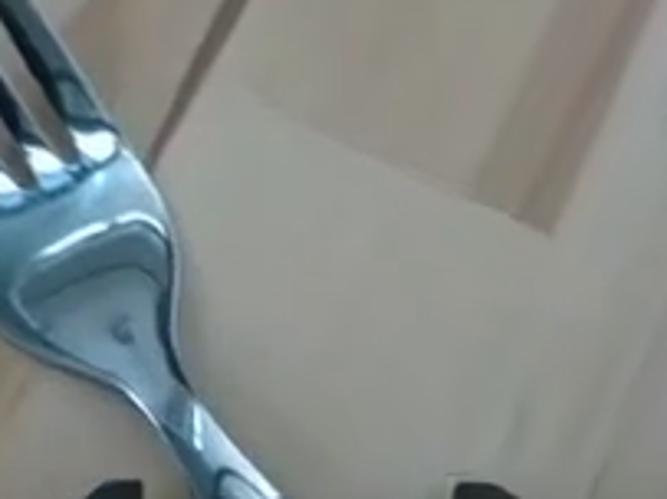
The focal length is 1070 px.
- the white-handled fork at (96, 333) distance to camera (inches): 4.1
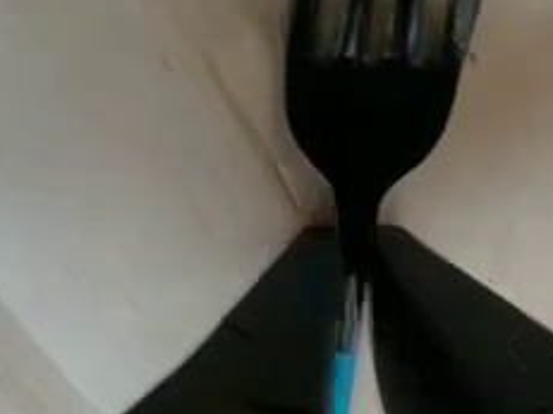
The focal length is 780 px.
- the teal-handled fork at (372, 113) distance to camera (inches): 3.2
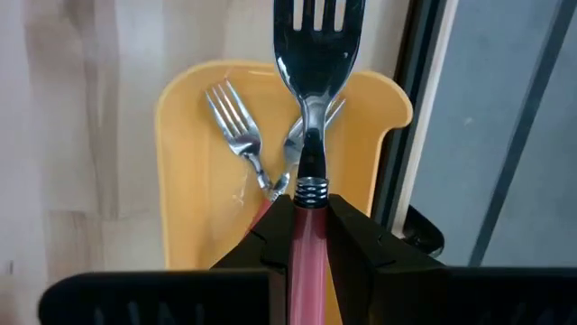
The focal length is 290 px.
- the red-pink-handled metal fork at (309, 62) distance to camera (inches): 3.9
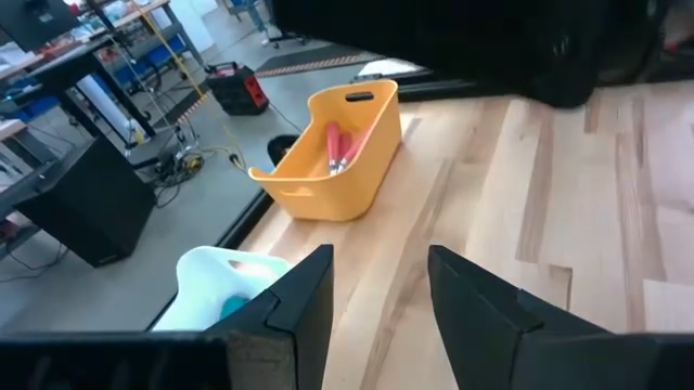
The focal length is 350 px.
- the orange bin at (326, 163) distance to camera (inches): 20.0
